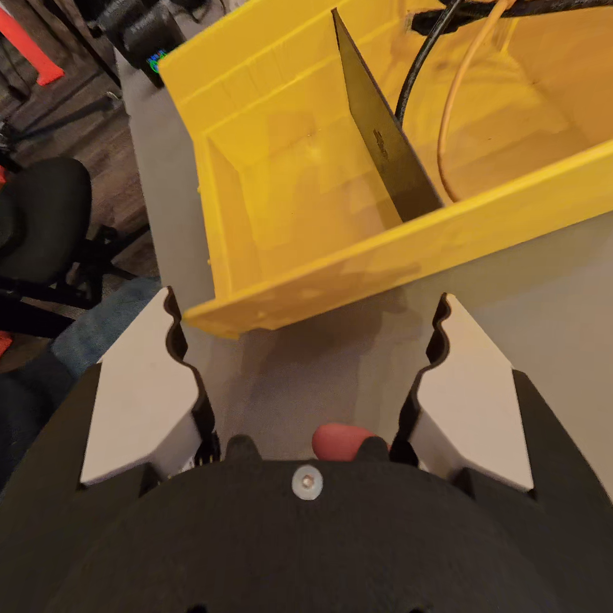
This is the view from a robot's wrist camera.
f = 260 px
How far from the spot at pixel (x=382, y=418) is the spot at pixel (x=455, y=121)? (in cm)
approx 24.7 centimetres
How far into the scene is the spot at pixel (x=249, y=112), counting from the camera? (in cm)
23.8 centimetres from the camera.
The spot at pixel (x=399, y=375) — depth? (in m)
0.182 metres or so.
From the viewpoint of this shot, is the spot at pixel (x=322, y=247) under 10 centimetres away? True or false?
false
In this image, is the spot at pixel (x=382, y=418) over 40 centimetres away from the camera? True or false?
false
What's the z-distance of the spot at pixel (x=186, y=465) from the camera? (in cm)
6.7 centimetres.
